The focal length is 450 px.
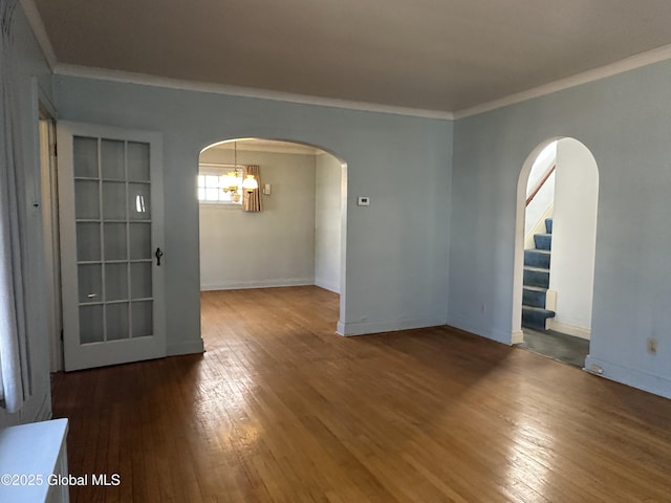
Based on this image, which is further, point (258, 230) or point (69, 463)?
point (258, 230)

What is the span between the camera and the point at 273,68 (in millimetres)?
3990

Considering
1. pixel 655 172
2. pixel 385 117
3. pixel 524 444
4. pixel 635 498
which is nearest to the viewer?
pixel 635 498

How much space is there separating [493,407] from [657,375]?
1.44 metres

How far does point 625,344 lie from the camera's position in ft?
12.6

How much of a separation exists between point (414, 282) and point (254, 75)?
10.1 ft

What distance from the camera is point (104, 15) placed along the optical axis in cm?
296

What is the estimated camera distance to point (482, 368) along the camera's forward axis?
4219 millimetres

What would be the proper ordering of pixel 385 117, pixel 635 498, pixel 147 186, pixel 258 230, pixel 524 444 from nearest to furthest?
pixel 635 498
pixel 524 444
pixel 147 186
pixel 385 117
pixel 258 230

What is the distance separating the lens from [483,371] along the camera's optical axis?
4.13 metres

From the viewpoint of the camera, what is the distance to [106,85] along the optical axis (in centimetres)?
414

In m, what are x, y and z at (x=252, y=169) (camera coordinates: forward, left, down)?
(8.40, 1.57, -1.55)

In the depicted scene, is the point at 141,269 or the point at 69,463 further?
the point at 141,269

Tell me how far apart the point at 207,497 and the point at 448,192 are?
4604 mm

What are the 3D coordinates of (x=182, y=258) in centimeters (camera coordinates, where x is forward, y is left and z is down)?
(452, 155, 7)

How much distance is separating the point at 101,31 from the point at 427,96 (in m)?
3.17

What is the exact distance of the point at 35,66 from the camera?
3.10 meters

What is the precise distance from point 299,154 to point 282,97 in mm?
4094

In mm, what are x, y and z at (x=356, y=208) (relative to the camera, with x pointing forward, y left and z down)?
(5305, -256, -517)

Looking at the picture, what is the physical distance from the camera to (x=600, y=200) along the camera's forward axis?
4.00 metres

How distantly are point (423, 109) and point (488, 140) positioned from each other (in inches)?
34.5

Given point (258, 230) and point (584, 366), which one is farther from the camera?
point (258, 230)

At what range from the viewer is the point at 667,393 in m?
3.52
